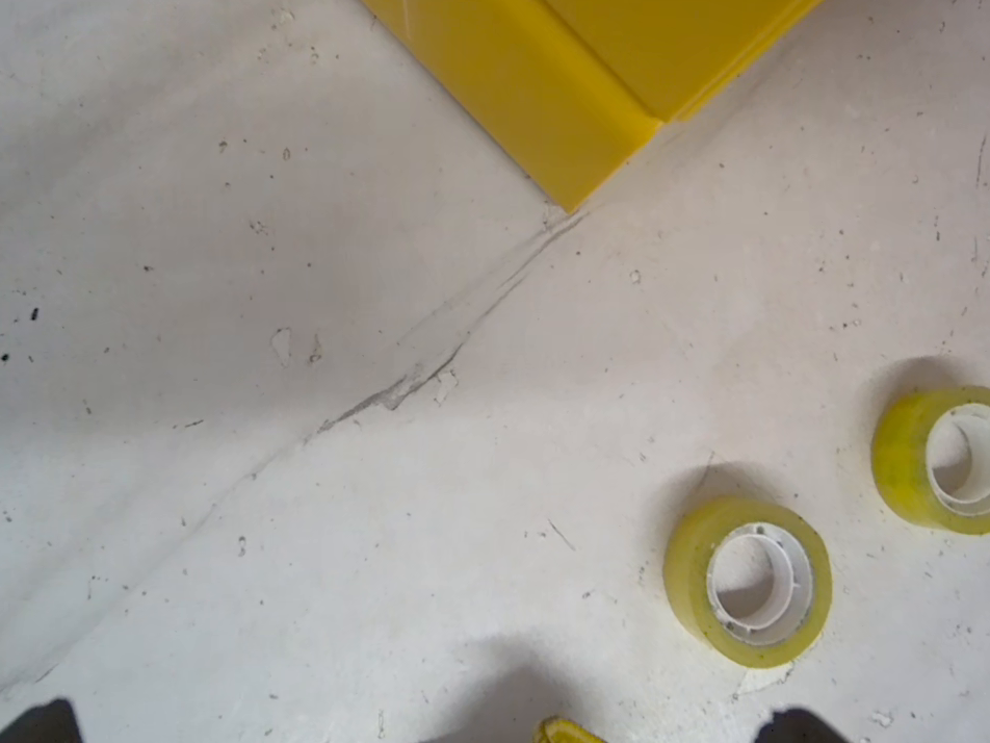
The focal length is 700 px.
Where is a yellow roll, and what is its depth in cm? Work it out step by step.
Pixel: (758, 613)
Edges: (705, 641), (795, 514)
Size in pixels = √((795 − 705)² + (641 − 514)²) = 156 px
Real size ≈ 4.8 cm
Depth = focal length × real size ÷ size in pixels = 700 × 4.8 ÷ 156 = 21.5 cm
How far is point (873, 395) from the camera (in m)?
0.252
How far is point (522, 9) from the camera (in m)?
0.172
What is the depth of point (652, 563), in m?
0.238
